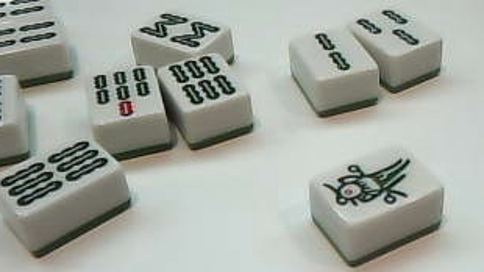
breadth of the bird tile - 0.048 metres
depth reading for the bird tile - 0.260 metres
